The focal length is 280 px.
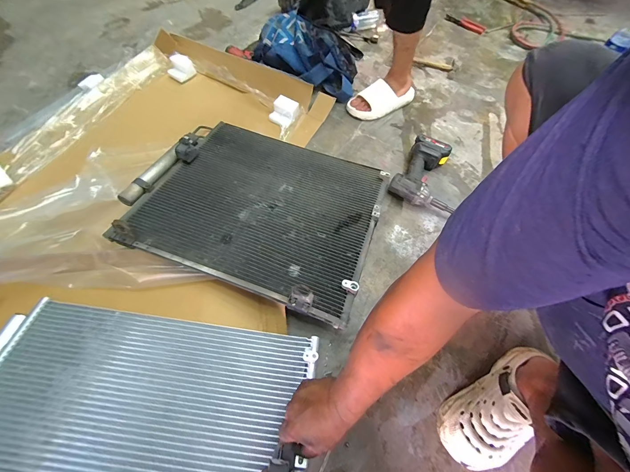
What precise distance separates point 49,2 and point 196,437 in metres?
1.998

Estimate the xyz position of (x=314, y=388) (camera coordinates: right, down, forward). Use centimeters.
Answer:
(-0.1, 24.7, 44.6)

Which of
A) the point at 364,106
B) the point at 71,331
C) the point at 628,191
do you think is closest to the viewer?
the point at 628,191

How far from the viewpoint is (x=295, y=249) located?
694 mm

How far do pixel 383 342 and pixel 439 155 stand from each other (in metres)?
0.715

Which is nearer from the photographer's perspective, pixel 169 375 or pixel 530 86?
pixel 530 86

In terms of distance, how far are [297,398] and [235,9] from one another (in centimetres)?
168.6

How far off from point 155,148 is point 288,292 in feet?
2.348

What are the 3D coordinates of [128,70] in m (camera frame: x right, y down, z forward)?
(-0.716, -0.637, 1.055)

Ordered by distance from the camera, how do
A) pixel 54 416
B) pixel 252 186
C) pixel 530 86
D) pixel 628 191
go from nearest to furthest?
1. pixel 628 191
2. pixel 530 86
3. pixel 54 416
4. pixel 252 186

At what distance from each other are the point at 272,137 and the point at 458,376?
0.873 m

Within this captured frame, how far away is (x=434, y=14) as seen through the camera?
135.0 cm

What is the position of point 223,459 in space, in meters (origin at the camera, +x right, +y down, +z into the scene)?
(-0.158, 0.385, 0.474)

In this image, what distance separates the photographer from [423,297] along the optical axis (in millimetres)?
285

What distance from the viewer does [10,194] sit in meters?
0.848

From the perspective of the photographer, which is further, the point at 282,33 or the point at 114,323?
the point at 282,33

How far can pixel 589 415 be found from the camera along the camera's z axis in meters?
0.329

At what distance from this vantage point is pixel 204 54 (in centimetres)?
106.8

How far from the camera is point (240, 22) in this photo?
131.5cm

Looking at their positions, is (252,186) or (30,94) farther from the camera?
(30,94)

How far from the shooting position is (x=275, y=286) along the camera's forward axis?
24.62 inches

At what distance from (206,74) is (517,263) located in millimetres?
1254

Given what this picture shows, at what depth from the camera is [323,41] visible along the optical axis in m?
0.993
